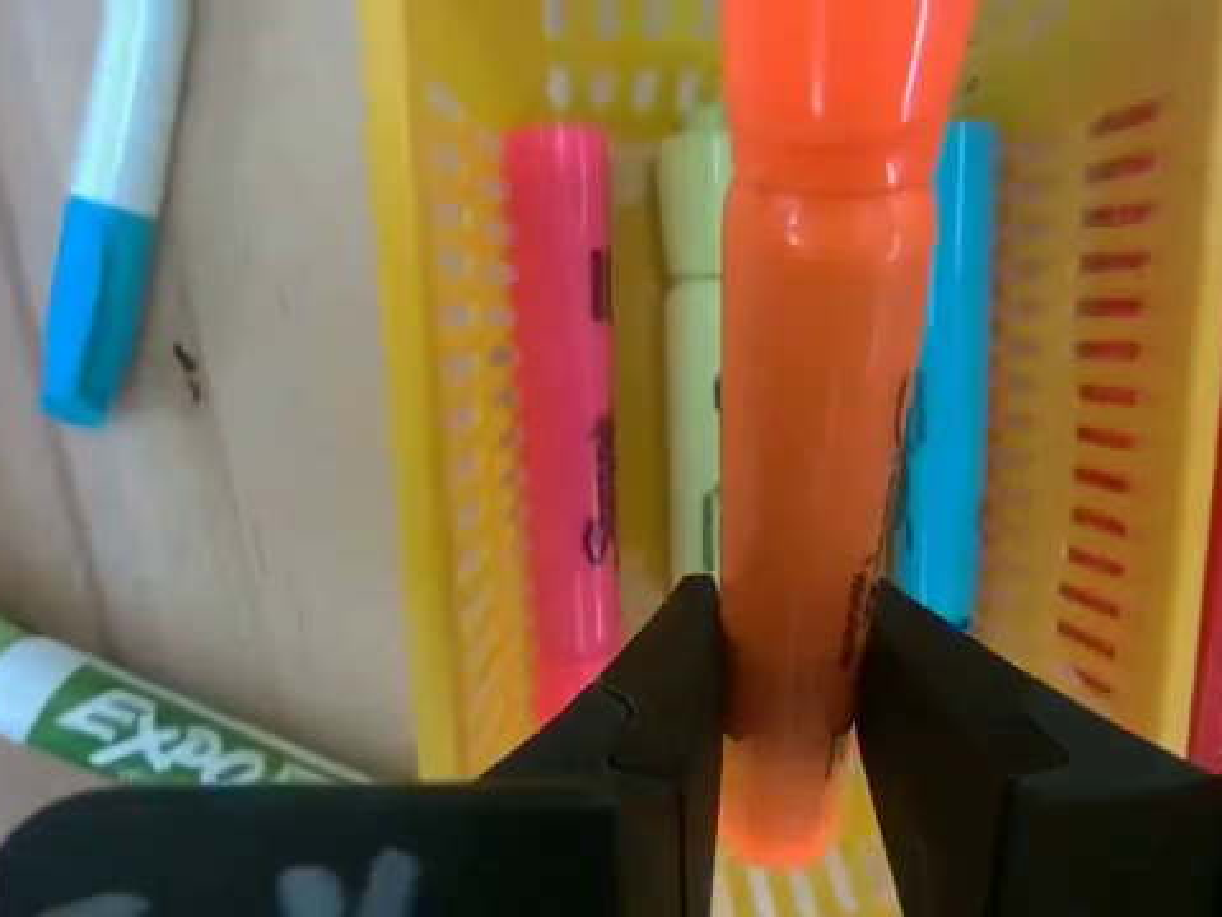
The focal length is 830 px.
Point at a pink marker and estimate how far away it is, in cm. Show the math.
Location: (558, 205)
Opposite edges: (523, 423), (612, 419)
Span in pixels = √((612 − 523)² + (423 − 419)²) = 89 px
Real span ≈ 1.5 cm
Depth = focal length × real span / span in pixels = 830 × 1.5 / 89 = 14.0 cm
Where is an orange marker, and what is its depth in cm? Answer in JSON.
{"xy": [841, 64], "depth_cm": 5.6}
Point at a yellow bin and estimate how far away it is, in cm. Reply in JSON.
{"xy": [1106, 77], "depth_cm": 12.6}
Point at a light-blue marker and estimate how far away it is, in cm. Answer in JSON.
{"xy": [123, 156], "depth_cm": 13.3}
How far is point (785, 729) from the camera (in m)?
0.09
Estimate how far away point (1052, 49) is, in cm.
12.5
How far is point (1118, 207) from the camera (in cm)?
12.9
